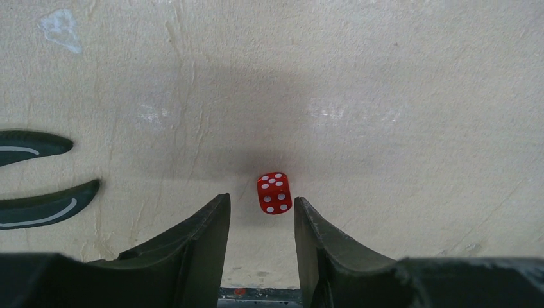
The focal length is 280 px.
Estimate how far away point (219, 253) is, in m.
0.116
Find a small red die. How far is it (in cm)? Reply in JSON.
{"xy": [272, 184], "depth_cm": 15.3}
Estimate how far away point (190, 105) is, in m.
0.139
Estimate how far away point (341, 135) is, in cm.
15.1
